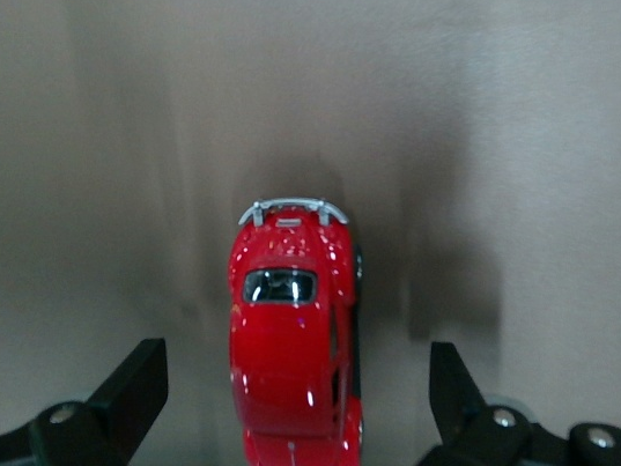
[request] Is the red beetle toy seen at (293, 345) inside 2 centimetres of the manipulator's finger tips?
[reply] no
